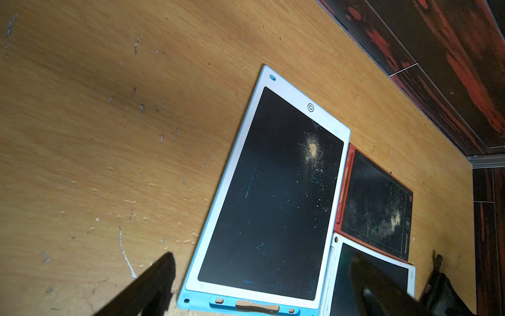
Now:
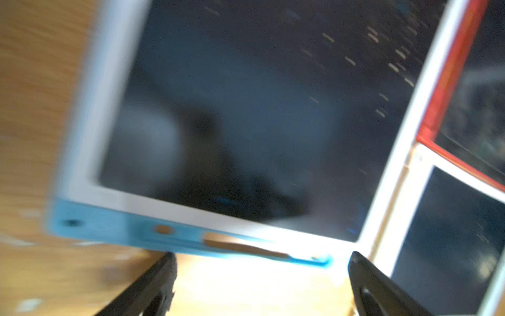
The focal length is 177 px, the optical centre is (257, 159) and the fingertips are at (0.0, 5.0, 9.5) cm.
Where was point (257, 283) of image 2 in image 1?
out of view
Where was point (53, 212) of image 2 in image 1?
[180, 296]
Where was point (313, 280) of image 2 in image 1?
out of view
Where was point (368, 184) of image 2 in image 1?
[314, 264]
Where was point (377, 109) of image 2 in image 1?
[312, 224]
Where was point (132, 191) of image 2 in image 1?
[210, 282]
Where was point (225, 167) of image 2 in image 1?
[248, 264]
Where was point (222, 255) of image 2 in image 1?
[244, 313]
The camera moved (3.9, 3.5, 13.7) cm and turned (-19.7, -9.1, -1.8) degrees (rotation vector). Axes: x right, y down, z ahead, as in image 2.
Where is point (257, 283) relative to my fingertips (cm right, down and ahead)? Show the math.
Same point in image 1: out of view, so can't triangulate
Estimated depth ≈ 11.5 cm
Right of the camera ≈ 0.0 cm
Down from the camera ≈ 7.6 cm
Offset = (right, down, depth) - fingertips = (0.0, 7.6, 11.5) - (0.0, 5.0, 9.5) = (0.0, 2.6, 2.0) cm
Between the fingers? no
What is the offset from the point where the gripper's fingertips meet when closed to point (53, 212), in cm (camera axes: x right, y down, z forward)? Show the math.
Same point in image 1: (180, 296)
Lens distortion: small
With the camera's turn undone = (180, 296) rotated by (19.7, 9.1, 1.8) degrees = (219, 211)
Parallax in x = 219 - 53 = 166 px
Pixels from centre = 219 - 257 = -38 px
Depth = (focal length · move right - pixels from centre · move ahead) / parallax = (177 · 3.9 - (-38) · 13.7) / 166 = (690.3 - (-520.6)) / 166 = 1210.9 / 166 = 7.3 cm
Right of the camera = (x - centre x) · depth / focal length = (53 - 257) · 7.3 / 177 = -8.4 cm
Down from the camera = (y - centre y) · depth / focal length = (212 - 159) · 7.3 / 177 = 2.2 cm
Offset = (right, down, depth) - fingertips = (-8.4, 2.2, 7.3) - (0.0, 5.0, 9.5) = (-8.4, -2.8, -2.2) cm
Between the fingers? no
